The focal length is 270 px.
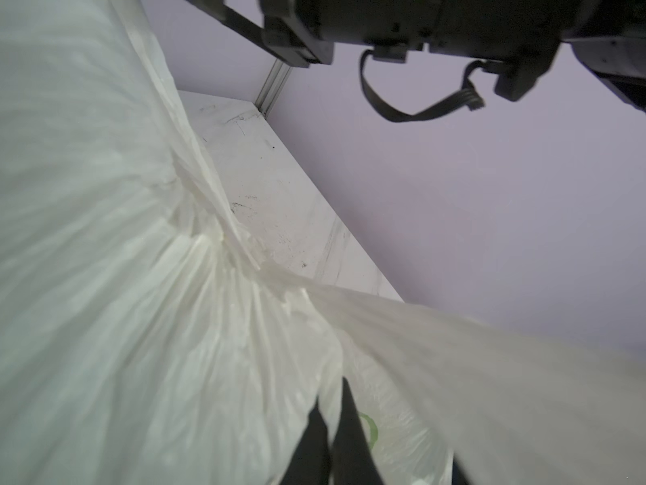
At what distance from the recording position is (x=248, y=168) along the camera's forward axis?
53.5cm

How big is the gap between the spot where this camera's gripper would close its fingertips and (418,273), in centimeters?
59.5

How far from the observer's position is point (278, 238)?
0.478 meters

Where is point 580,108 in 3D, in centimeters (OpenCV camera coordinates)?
(41.9, -20.3, 42.0)

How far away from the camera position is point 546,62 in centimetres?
11.4

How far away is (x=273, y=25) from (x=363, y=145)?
540 mm

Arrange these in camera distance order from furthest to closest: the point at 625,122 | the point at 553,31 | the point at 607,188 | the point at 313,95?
the point at 313,95, the point at 607,188, the point at 625,122, the point at 553,31

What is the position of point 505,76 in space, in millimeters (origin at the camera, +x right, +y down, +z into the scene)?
(89, -75, 127)

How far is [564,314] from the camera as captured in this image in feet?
1.680

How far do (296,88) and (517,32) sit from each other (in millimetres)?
652

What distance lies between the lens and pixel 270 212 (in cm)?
50.3

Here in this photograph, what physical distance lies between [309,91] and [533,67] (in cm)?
62.3

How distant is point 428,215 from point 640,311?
0.388 metres

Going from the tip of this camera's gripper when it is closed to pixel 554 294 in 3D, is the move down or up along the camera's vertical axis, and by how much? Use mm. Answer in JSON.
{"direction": "down", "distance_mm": 45}

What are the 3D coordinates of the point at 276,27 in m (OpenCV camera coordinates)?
(-0.020, -0.087, 0.117)

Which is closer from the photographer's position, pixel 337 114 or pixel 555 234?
pixel 555 234

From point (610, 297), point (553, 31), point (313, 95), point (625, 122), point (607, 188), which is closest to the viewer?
point (553, 31)

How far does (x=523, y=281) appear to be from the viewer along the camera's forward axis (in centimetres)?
53.4

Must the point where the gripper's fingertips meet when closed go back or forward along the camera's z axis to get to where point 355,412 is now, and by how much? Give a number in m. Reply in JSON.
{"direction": "back", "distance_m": 0.020}

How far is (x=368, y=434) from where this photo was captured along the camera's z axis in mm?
320

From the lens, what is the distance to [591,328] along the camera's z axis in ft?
1.626

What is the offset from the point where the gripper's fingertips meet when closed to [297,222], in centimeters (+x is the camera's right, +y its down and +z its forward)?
(-5.2, -8.7, 44.0)

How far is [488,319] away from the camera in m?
0.589

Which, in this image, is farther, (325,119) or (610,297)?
(325,119)

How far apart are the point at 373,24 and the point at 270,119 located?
0.689m

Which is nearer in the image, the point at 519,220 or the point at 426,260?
the point at 519,220

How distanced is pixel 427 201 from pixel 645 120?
1.109ft
